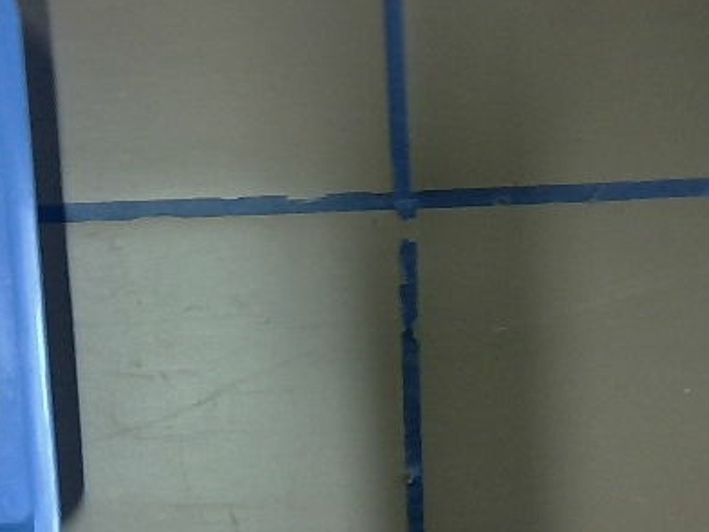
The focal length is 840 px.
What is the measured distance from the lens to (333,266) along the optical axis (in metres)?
0.46

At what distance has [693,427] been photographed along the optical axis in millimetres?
484

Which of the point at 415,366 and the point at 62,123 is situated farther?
the point at 415,366

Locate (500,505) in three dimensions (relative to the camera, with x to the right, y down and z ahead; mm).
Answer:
(84, 139, 486)

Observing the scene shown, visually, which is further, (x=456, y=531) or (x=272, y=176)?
(x=456, y=531)

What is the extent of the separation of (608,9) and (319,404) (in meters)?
0.26

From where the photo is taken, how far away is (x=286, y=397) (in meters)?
0.47

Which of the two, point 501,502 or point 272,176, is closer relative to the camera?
point 272,176

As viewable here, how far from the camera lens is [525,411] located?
47.7cm

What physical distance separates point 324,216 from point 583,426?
0.19 m

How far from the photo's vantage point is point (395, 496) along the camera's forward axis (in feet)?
1.58

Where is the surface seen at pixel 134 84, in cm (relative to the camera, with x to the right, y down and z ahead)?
(-11.4, -9.5, 43.6)

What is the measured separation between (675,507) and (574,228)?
0.18 metres

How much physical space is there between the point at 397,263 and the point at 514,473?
0.463ft

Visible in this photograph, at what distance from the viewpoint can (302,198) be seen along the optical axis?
17.75 inches

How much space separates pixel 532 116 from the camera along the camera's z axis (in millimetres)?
450

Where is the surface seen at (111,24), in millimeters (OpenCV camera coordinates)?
(-125, -124, 431)

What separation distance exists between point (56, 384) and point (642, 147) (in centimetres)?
34.5

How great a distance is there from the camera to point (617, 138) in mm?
454

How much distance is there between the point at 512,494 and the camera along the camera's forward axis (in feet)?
1.59

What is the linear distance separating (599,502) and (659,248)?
0.15 meters
